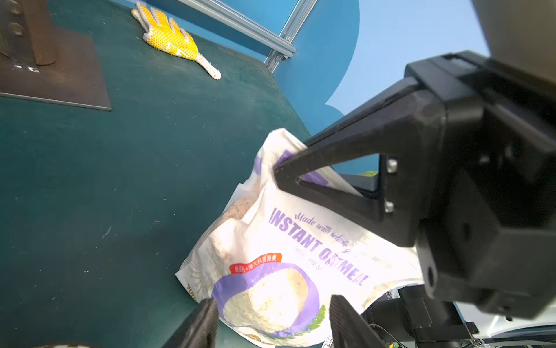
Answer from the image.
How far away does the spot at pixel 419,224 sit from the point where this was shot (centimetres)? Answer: Approx. 9 centimetres
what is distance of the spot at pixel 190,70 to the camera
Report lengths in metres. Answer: Approx. 0.40 metres
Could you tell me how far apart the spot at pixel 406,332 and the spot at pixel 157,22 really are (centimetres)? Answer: Approx. 67 centimetres
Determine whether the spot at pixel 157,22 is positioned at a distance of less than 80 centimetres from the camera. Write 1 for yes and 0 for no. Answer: 1
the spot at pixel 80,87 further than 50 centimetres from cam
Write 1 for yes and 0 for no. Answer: 0
